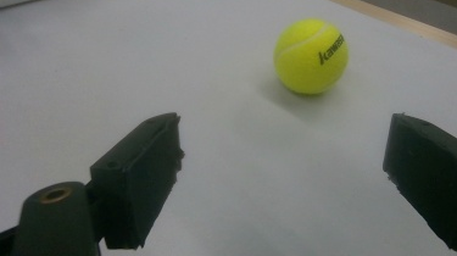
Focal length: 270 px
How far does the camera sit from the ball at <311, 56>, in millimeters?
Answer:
216 mm
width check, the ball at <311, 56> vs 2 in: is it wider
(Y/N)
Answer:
Y
